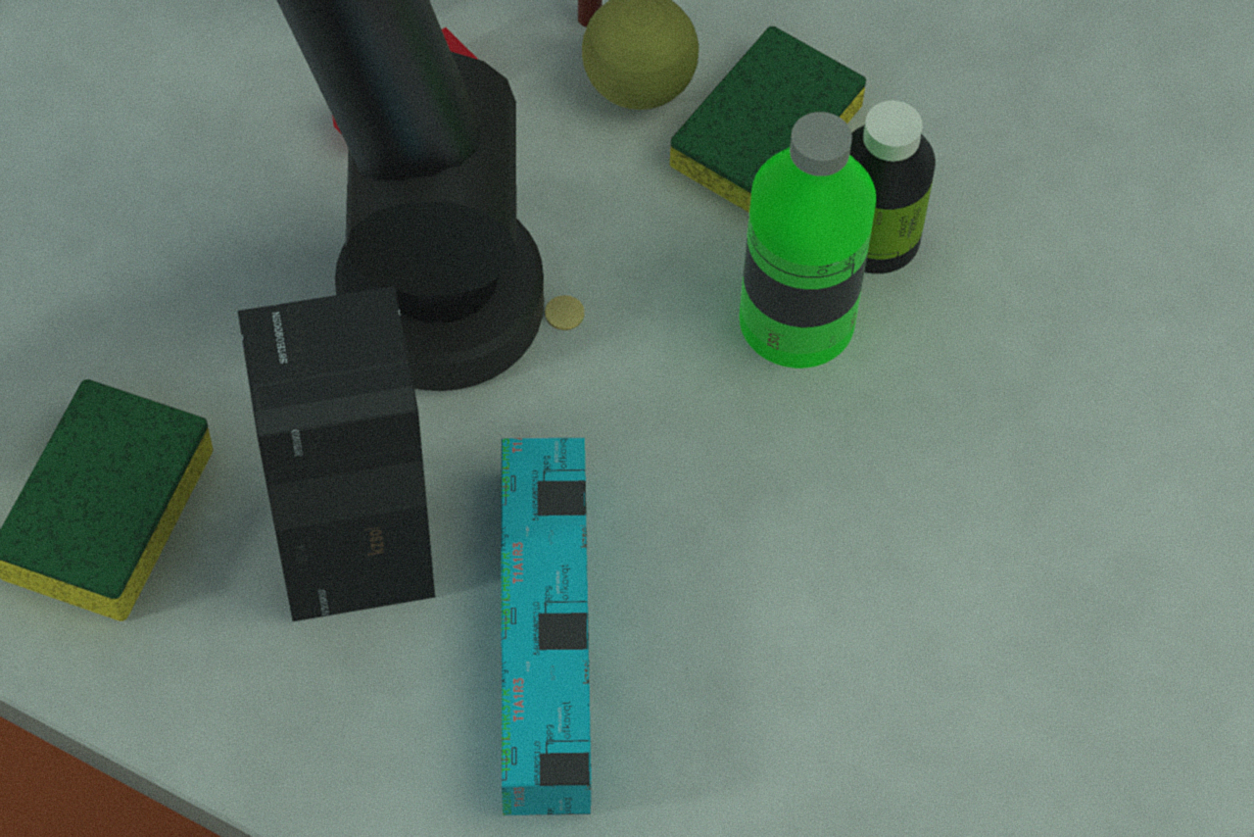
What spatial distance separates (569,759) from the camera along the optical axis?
1334 mm

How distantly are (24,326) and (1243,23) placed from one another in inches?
28.61

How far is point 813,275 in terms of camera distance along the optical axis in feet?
4.65

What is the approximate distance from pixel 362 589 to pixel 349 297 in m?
0.18

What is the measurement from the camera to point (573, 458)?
1420 mm

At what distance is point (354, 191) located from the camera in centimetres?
137.2

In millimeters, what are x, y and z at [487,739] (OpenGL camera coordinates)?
(-70, -161, -1380)

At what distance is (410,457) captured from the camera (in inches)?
50.83

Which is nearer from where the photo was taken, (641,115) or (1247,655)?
(1247,655)

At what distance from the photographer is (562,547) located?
54.84 inches

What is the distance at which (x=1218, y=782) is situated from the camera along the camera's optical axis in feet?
4.51

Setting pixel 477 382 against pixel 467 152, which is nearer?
pixel 467 152

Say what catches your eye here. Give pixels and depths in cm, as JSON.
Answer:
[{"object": "ball", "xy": [640, 52], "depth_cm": 152.8}, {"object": "sponge", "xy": [760, 113], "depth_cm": 155.0}]

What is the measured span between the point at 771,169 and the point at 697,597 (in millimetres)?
224

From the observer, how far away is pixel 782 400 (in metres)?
1.48

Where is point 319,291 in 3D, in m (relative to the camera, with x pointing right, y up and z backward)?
(-0.169, 0.070, -1.514)

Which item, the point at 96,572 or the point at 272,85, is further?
the point at 272,85

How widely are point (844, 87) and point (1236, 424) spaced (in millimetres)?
291
